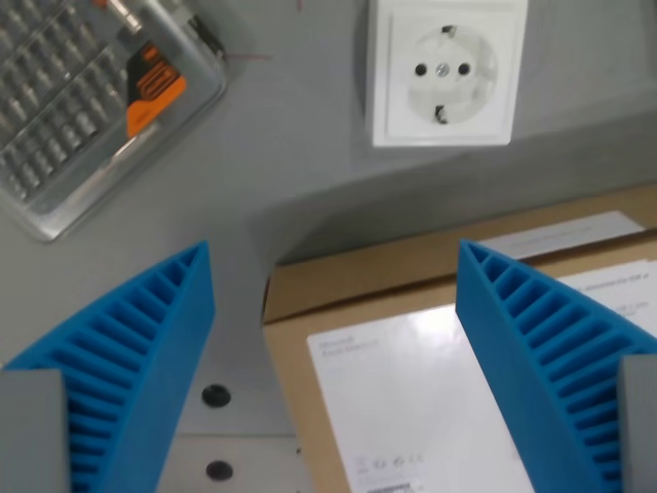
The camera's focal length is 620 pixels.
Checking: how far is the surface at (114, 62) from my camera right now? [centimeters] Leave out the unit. 28.8
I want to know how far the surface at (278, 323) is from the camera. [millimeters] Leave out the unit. 299
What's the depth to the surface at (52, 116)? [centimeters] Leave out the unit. 30.0
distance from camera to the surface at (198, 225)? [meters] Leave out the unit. 0.343
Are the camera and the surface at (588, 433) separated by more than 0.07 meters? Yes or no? Yes
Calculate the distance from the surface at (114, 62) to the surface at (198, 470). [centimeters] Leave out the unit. 26.8
